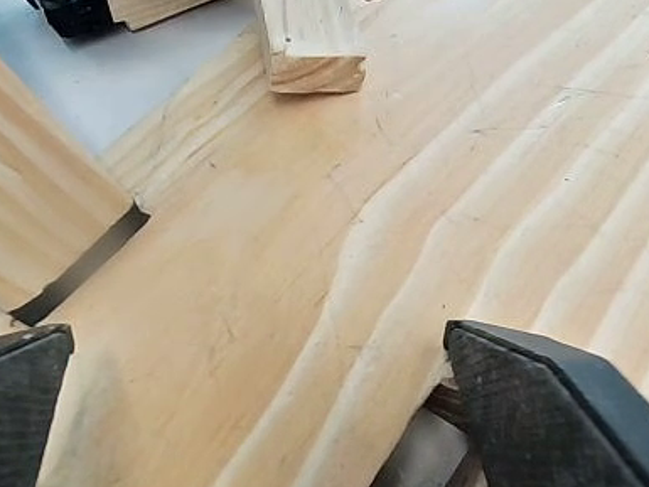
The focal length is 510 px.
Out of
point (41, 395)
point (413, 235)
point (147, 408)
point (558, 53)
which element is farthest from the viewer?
point (558, 53)

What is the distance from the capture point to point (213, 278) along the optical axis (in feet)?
0.38

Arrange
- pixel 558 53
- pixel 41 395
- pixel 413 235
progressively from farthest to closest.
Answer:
pixel 558 53 > pixel 413 235 > pixel 41 395

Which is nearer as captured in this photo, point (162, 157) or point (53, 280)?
point (53, 280)

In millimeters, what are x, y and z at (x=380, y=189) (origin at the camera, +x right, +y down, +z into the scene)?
(13, -13, 130)

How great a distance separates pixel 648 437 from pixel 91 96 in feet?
0.69

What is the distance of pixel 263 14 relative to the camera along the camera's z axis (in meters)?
0.16

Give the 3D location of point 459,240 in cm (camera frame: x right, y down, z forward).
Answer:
(2.9, 0.0, 12.0)

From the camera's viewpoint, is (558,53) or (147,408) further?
(558,53)

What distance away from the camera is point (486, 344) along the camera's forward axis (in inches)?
3.55

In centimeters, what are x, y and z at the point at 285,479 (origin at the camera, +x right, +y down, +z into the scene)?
(-0.7, 4.2, 8.7)

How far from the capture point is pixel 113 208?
0.12 meters

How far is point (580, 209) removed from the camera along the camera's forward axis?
4.86 inches

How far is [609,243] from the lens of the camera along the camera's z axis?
0.12m

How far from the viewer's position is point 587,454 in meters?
0.06

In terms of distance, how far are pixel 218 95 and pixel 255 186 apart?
43mm

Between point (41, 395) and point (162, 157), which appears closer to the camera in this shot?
point (41, 395)

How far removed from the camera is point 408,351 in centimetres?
10.3

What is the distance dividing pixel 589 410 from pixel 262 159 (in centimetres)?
10.0

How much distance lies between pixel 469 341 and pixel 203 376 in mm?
52

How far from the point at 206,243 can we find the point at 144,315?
0.02m

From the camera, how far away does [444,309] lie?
10.9 cm

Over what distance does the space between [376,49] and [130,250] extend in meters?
0.10
